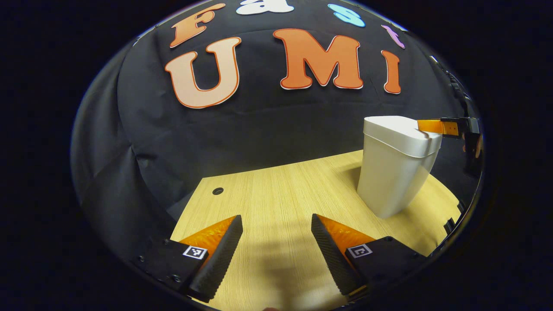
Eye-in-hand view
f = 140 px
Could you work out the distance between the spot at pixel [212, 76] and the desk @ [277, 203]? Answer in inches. Approximately 20.5 inches.
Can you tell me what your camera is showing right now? A fisheye view shows two black and orange gripper fingers over a light wooden table with a white container on it, another orange-tipped finger at the right, and colourful letters on black cloth behind.
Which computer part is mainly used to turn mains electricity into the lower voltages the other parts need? The power supply unit.
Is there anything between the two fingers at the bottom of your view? No, those two fingers are open and not holding anything.
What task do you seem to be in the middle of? I seem to be handling a white bin-like container on a wooden table, though the exact goal isn't clear.
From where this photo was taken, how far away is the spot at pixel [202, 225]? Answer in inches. Approximately 13.3 inches.
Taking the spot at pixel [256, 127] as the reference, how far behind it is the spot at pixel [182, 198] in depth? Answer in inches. Approximately 3.2 inches.
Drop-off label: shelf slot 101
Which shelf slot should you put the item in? It should go in shelf slot 101.
